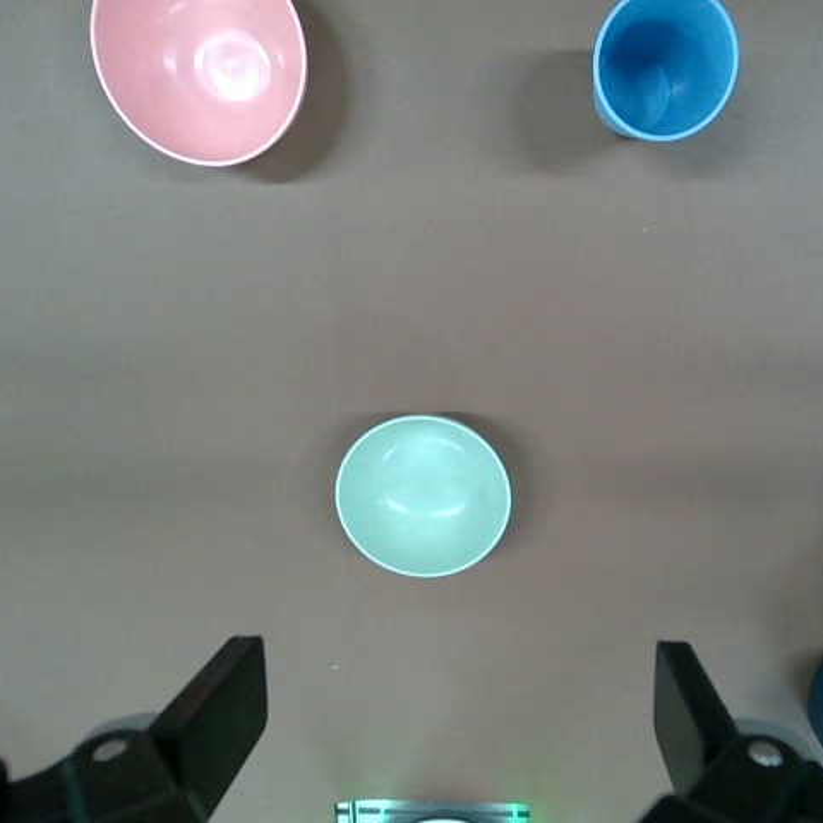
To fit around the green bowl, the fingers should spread 14 cm.
